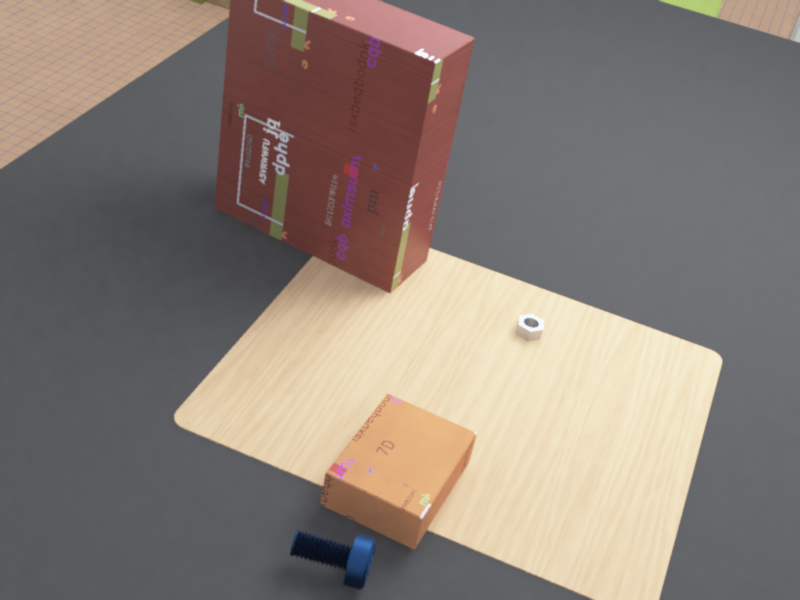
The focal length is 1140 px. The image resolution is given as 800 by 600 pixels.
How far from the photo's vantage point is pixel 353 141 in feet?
2.756

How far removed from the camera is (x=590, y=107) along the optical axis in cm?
121.4

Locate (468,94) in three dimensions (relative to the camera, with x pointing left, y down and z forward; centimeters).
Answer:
(-7.2, -21.5, 119.2)

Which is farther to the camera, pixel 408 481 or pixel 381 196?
pixel 381 196

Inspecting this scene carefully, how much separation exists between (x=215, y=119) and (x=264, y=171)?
0.192m

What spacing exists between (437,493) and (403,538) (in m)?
0.034

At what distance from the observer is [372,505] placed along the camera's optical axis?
0.686m

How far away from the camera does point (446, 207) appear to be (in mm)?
1009

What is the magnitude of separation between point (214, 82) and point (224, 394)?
1.485 feet

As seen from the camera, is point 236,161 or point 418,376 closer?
point 418,376

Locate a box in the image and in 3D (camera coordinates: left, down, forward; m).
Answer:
(340,129), at (0.044, -0.126, 0.841)

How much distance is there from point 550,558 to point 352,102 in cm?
34.9

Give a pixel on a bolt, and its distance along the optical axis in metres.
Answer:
(338, 555), 0.654 metres

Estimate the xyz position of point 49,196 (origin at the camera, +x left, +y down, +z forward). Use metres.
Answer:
(0.284, -0.084, 0.924)

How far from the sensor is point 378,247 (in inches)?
34.46

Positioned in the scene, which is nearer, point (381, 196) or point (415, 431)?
point (415, 431)

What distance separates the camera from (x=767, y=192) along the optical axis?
1.127 m

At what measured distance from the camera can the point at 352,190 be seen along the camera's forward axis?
0.862 meters

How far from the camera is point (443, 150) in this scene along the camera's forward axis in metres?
0.859
